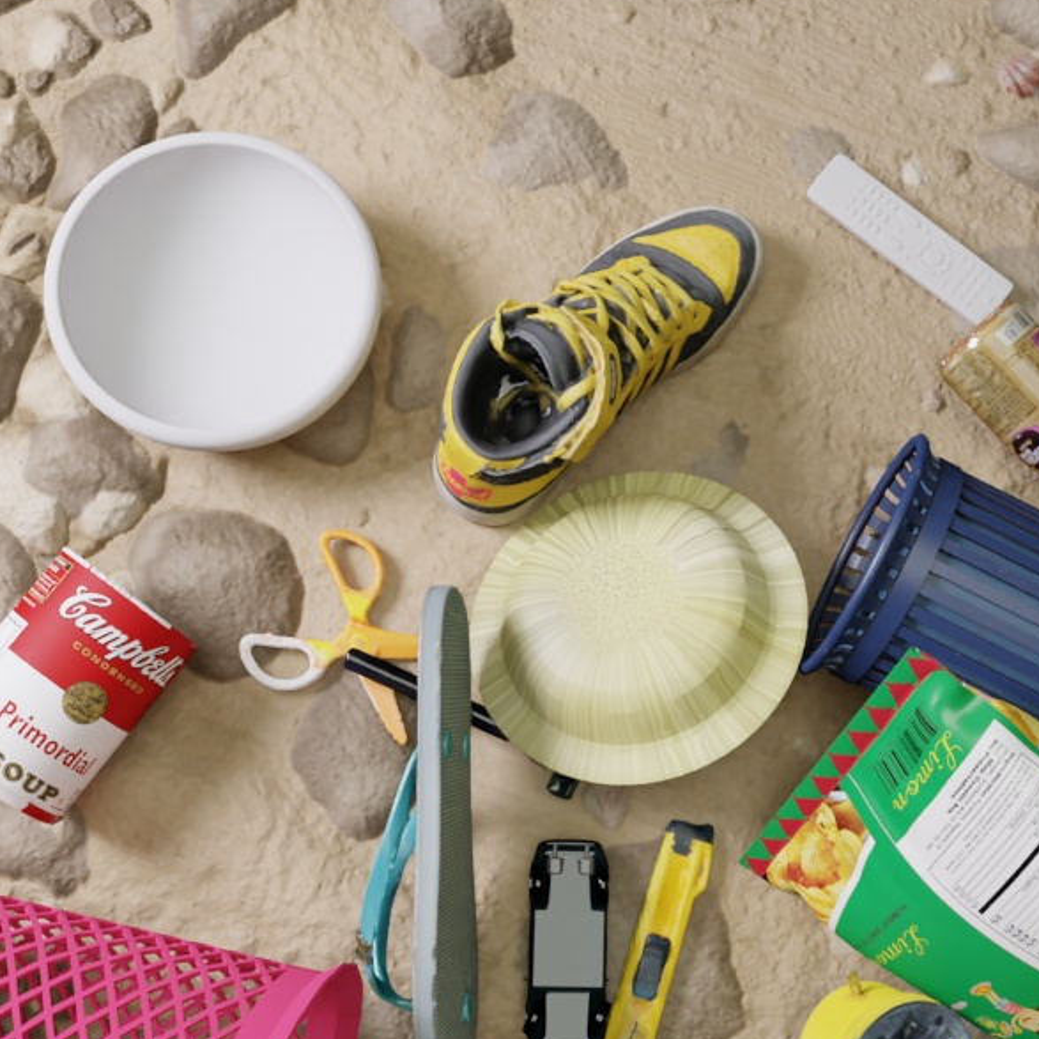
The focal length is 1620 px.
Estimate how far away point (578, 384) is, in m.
0.831
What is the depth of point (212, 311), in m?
0.856
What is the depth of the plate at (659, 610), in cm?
85.7
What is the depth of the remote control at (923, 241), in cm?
95.3
